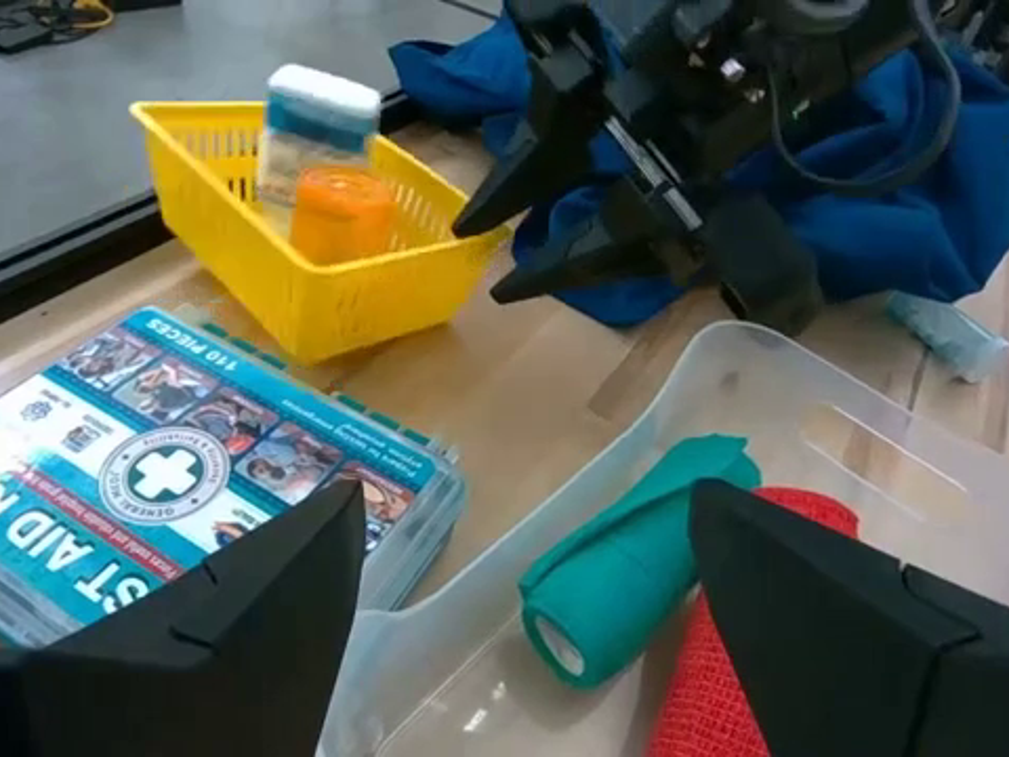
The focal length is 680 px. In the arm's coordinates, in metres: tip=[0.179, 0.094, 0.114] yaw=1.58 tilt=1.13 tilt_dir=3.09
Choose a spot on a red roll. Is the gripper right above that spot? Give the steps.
Red roll: pixel (701, 697)
Going straight down, the gripper lands at: (459, 751)
Offset right in the picture ~ 0.067 m
Offset up in the picture ~ 0.009 m
Picture right, in the arm's axes = (cos(yaw), sin(yaw)) = (cos(1.58), sin(1.58)) = (-0.009, 1.000)
Picture up, in the arm's axes = (-sin(yaw), cos(yaw)) = (-1.000, -0.009)
Move = offset right * picture right + offset up * picture up = 0.067 * (-0.009, 1.000) + 0.009 * (-1.000, -0.009) = (-0.010, 0.067) m
Target = tip + move = (0.179, 0.094) + (-0.010, 0.067) = (0.169, 0.161) m
Distance to move = sqrt((-0.010)**2 + 0.067**2) = 0.068 m
Lined up (within 0.02 m)? 0.068 >= 0.02, so no
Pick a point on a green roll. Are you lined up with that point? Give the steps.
Green roll: pixel (633, 568)
Going straight down, the gripper lands at: (459, 751)
Offset right in the picture ~ 0.048 m
Offset up in the picture ~ 0.041 m
Picture right, in the arm's axes = (cos(yaw), sin(yaw)) = (cos(1.58), sin(1.58)) = (-0.009, 1.000)
Picture up, in the arm's axes = (-sin(yaw), cos(yaw)) = (-1.000, -0.009)
Move = offset right * picture right + offset up * picture up = 0.048 * (-0.009, 1.000) + 0.041 * (-1.000, -0.009) = (-0.041, 0.048) m
Target = tip + move = (0.179, 0.094) + (-0.041, 0.048) = (0.138, 0.142) m
Distance to move = sqrt((-0.041)**2 + 0.048**2) = 0.063 m
Lined up (within 0.02 m)? 0.063 >= 0.02, so no
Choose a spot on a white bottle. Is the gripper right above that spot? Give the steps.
White bottle: pixel (320, 106)
Going straight down, the gripper lands at: (459, 751)
Offset right in the picture ~ -0.070 m
Offset up in the picture ~ 0.227 m
Picture right, in the arm's axes = (cos(yaw), sin(yaw)) = (cos(1.58), sin(1.58)) = (-0.009, 1.000)
Picture up, in the arm's axes = (-sin(yaw), cos(yaw)) = (-1.000, -0.009)
Move = offset right * picture right + offset up * picture up = -0.070 * (-0.009, 1.000) + 0.227 * (-1.000, -0.009) = (-0.226, -0.072) m
Target = tip + move = (0.179, 0.094) + (-0.226, -0.072) = (-0.047, 0.022) m
Distance to move = sqrt((-0.226)**2 + (-0.072)**2) = 0.237 m
Lined up (within 0.02 m)? 0.237 >= 0.02, so no
